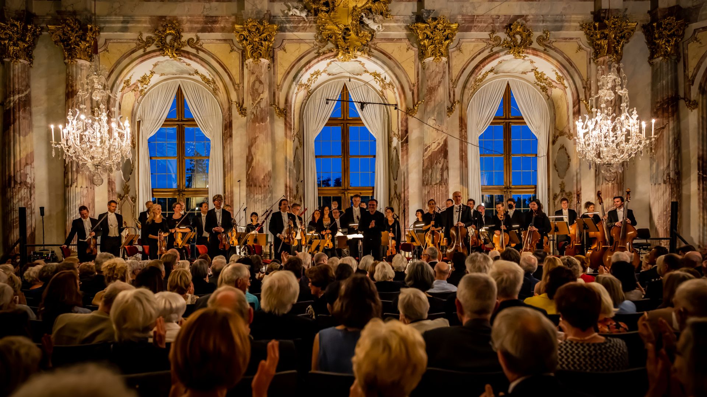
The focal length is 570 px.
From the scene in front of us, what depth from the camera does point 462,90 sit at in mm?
13109

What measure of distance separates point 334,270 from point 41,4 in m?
10.8

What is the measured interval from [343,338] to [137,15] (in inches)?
468

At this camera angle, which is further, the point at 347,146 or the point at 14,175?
the point at 347,146

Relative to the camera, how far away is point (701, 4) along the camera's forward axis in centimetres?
1230

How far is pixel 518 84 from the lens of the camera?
584 inches

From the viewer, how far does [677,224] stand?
12.3 metres

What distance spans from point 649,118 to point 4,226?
1441 centimetres

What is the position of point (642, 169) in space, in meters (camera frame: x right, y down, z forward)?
(6.57, -0.67, 12.88)

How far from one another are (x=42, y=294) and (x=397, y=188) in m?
11.2

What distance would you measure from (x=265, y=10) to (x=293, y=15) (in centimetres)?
65

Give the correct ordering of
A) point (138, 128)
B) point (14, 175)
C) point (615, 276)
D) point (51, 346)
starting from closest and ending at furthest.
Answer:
point (51, 346)
point (615, 276)
point (14, 175)
point (138, 128)

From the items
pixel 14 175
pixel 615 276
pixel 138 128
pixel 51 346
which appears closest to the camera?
pixel 51 346

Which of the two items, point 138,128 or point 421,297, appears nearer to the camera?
point 421,297

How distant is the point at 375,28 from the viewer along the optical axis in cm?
1277

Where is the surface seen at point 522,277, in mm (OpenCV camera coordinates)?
(1053, 495, 3533)

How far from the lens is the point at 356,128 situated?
15297 mm

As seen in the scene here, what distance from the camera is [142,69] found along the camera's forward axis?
13.3 metres

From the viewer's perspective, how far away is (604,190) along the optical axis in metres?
12.6

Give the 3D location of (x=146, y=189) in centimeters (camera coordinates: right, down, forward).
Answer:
(-532, -22, 1455)

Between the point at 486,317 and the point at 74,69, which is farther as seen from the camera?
the point at 74,69

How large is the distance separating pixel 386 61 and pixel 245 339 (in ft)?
38.6

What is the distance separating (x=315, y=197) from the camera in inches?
582
